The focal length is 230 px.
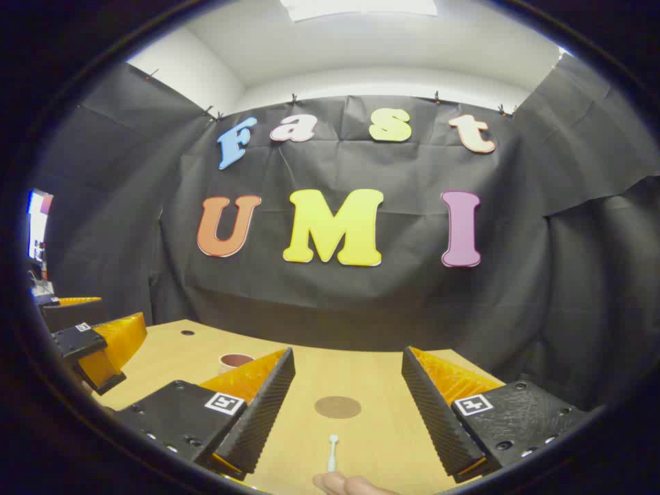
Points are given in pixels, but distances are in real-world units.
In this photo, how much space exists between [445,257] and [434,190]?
11.78 inches

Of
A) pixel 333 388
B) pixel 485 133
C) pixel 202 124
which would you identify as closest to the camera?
pixel 333 388

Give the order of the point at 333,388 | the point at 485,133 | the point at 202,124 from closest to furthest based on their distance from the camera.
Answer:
1. the point at 333,388
2. the point at 485,133
3. the point at 202,124

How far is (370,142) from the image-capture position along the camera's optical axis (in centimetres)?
88.8

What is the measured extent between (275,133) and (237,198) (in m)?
0.45

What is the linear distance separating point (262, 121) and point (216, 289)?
1.06 meters

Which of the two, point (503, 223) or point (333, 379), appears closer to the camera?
point (333, 379)

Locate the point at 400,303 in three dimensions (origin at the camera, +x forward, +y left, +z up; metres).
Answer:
(0.671, -0.227, -0.207)

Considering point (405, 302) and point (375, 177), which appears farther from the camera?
point (375, 177)

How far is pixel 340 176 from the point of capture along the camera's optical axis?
2.782ft

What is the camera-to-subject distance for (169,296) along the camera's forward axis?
33.02 inches

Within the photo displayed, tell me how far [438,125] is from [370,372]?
124.1 centimetres

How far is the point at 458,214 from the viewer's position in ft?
2.19

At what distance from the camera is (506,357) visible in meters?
0.54

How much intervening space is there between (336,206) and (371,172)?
22.6 cm

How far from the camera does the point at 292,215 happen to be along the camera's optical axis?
0.83 meters

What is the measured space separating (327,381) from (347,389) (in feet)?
0.20

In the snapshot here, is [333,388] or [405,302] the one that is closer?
[333,388]

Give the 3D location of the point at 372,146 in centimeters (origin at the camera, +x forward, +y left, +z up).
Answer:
(87.9, -17.7, 51.1)

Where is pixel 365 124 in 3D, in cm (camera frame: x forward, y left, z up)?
(92.2, -15.6, 69.3)

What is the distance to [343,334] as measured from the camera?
69.8cm

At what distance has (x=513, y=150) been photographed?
696mm

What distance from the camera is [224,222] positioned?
0.88 m
